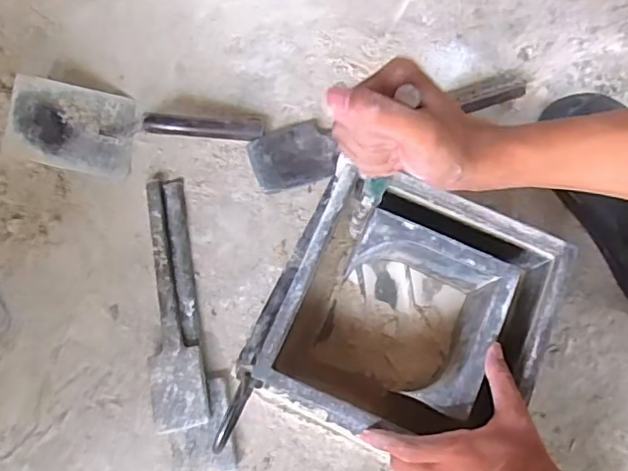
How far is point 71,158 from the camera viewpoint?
2.136ft

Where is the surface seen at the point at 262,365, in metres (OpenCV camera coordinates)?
(-0.044, 0.111, 0.476)

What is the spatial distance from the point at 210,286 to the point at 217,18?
34.7cm

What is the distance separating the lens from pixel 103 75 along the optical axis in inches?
27.88

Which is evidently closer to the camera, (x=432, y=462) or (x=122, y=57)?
(x=432, y=462)

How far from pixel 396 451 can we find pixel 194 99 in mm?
479

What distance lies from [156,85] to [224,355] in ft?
1.147

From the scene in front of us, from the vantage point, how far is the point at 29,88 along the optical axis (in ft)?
2.132

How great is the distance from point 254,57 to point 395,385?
43.3 centimetres

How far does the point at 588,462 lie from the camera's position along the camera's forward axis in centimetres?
58.2

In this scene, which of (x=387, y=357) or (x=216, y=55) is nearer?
(x=387, y=357)

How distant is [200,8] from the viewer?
727 millimetres

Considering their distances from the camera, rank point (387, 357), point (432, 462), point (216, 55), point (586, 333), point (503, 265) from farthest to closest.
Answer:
point (216, 55), point (586, 333), point (387, 357), point (503, 265), point (432, 462)

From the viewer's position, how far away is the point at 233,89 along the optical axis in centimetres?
70.1

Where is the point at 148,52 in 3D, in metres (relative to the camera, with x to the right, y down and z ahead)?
(-0.211, -0.234, 0.718)

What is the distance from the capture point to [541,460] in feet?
1.421

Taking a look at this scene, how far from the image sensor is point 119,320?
63.1cm

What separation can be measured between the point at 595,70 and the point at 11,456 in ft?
2.689

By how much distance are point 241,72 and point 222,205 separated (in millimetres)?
176

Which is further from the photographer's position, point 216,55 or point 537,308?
point 216,55

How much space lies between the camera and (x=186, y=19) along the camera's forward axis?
2.380ft

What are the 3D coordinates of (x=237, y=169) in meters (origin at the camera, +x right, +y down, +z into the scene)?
(-0.092, -0.079, 0.673)

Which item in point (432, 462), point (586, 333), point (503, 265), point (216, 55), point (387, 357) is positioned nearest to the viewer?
point (432, 462)
